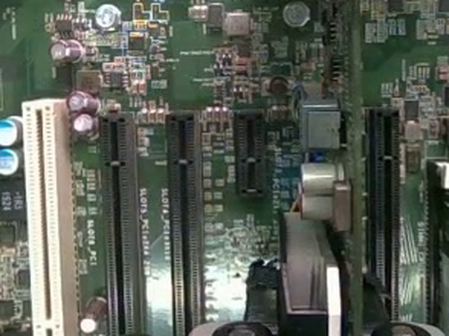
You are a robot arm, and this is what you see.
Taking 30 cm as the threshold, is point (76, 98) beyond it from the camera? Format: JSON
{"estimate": false}
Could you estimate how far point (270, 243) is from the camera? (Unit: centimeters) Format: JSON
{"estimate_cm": 19.5}
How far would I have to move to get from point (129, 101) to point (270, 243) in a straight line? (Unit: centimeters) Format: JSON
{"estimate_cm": 6.3}
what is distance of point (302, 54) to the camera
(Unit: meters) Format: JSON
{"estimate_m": 0.184}
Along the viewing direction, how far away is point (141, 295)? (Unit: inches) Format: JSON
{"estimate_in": 7.8}
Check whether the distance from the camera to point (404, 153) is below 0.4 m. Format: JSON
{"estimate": true}
